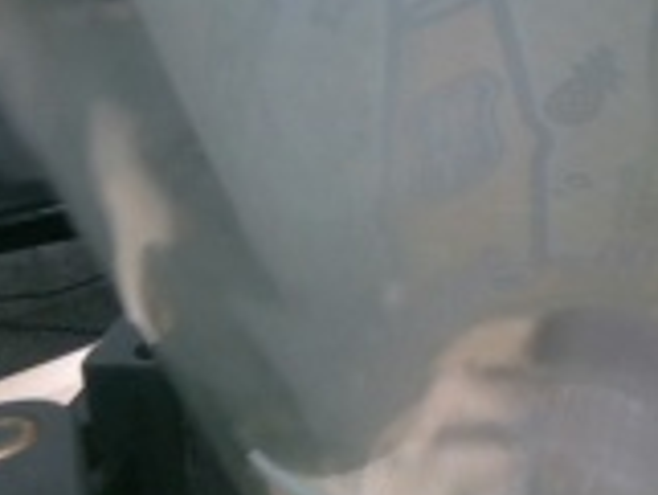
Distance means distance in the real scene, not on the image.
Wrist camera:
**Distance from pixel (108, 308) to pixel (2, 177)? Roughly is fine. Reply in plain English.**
The segment joining pixel (2, 177) and pixel (108, 308) has a length of 0.5 metres.

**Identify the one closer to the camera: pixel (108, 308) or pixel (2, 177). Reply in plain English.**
Between pixel (108, 308) and pixel (2, 177), the one closer to the camera is pixel (2, 177).

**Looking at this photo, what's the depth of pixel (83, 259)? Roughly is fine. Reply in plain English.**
Measured from the camera, pixel (83, 259) is 1.6 metres away.

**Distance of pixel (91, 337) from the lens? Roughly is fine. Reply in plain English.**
The estimated depth of pixel (91, 337) from the camera is 1.4 metres.

